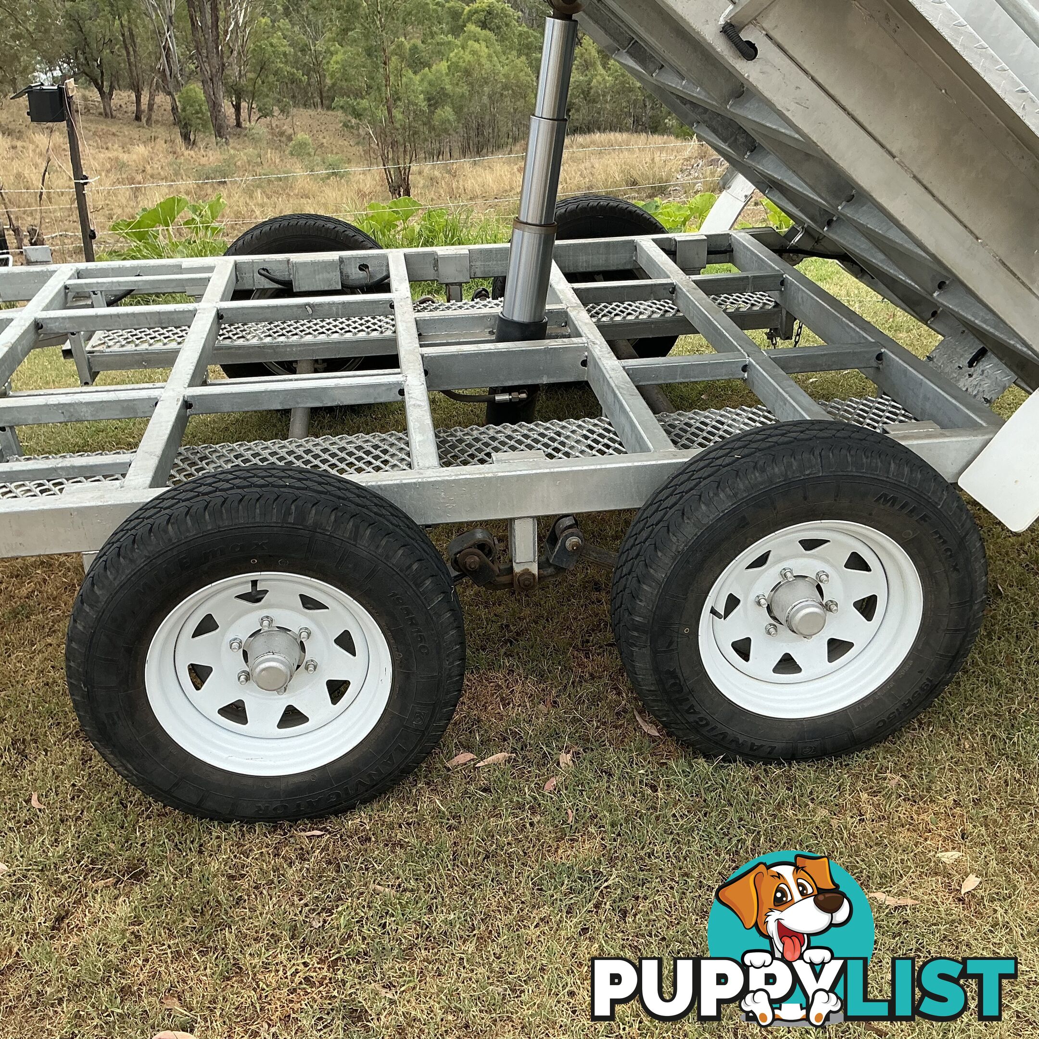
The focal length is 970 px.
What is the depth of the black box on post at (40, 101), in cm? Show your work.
Endpoints: (13, 98), (65, 98)
Actual size ≈ 34.9 cm
Size in the image = 65 − 13 = 52 px
Depth = focal length × actual size ÷ size in the image = 970 × 34.9 ÷ 52 = 651.0 cm
